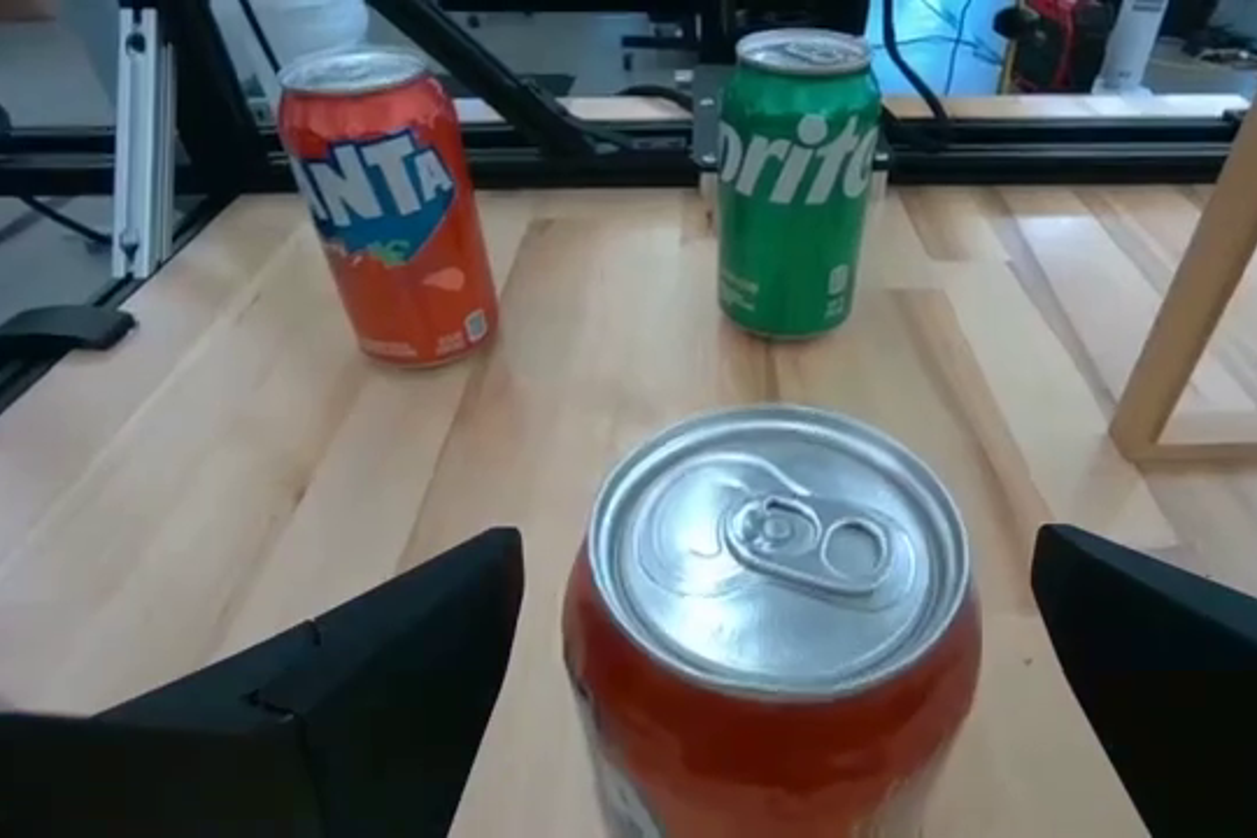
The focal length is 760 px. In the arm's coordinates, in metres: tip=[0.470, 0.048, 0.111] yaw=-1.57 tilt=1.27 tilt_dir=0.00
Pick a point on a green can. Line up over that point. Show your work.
Green can: at (801, 96)
Where the gripper would land: (790, 555)
Error right in the image ≈ 0.021 m
Error up in the image ≈ 0.224 m
Image right, in the arm's axes = (cos(yaw), sin(yaw)) = (cos(-1.57), sin(-1.57)) = (0.001, -1.000)
Image up, in the arm's axes = (-sin(yaw), cos(yaw)) = (1.000, 0.001)
Move = error right · image right + error up · image up = 0.021 · (0.001, -1.000) + 0.224 · (1.000, 0.001) = (0.224, -0.021) m
Target = tip + move = (0.470, 0.048) + (0.224, -0.021) = (0.694, 0.027) m
Distance to move = √(0.224² + (-0.021)²) = 0.225 m
Already lined up (within 0.02 m)? 0.225 ≥ 0.02, so no
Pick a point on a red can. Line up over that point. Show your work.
Red can: at (366, 119)
Where the gripper would land: (790, 555)
Error right in the image ≈ -0.136 m
Error up in the image ≈ 0.206 m
Image right, in the arm's axes = (cos(yaw), sin(yaw)) = (cos(-1.57), sin(-1.57)) = (0.001, -1.000)
Image up, in the arm's axes = (-sin(yaw), cos(yaw)) = (1.000, 0.001)
Move = error right · image right + error up · image up = -0.136 · (0.001, -1.000) + 0.206 · (1.000, 0.001) = (0.206, 0.136) m
Target = tip + move = (0.470, 0.048) + (0.206, 0.136) = (0.676, 0.184) m
Distance to move = √(0.206² + 0.136²) = 0.247 m
Already lined up (within 0.02 m)? 0.247 ≥ 0.02, so no
